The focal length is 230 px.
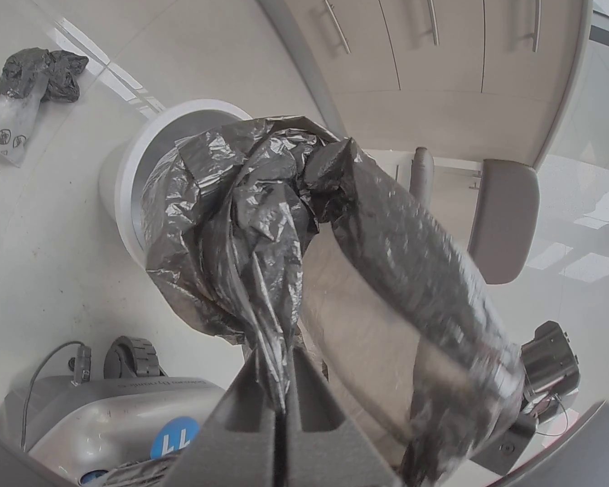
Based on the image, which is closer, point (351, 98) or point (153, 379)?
point (153, 379)

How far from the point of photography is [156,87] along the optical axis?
33.7cm

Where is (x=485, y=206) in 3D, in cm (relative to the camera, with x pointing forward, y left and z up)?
(61.9, -55.5, 10.0)

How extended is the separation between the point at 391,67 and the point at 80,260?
2.736 ft

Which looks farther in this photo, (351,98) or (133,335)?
(351,98)

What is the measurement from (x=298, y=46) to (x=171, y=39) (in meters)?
0.410

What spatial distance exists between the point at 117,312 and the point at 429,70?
3.034ft

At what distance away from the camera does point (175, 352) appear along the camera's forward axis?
547 mm

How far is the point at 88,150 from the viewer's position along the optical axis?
27.4 centimetres

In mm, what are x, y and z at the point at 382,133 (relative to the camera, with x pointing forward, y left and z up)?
(770, -285, 386)

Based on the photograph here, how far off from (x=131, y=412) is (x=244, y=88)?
703mm

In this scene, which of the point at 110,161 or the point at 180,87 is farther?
the point at 180,87

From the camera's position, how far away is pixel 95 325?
13.87 inches

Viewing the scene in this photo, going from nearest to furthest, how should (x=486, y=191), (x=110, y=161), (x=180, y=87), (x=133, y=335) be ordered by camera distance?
(x=110, y=161) < (x=180, y=87) < (x=133, y=335) < (x=486, y=191)

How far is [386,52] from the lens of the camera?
1.537 ft

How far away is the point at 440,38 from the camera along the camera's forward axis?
0.374 meters

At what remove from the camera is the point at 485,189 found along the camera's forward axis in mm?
610

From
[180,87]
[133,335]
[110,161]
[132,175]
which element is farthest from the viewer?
[133,335]

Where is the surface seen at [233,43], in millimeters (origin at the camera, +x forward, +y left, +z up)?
(440, 164, 494)

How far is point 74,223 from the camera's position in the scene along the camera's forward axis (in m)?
0.288

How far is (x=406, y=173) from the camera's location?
0.412 metres

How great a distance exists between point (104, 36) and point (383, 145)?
2.910ft

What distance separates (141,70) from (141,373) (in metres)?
0.561
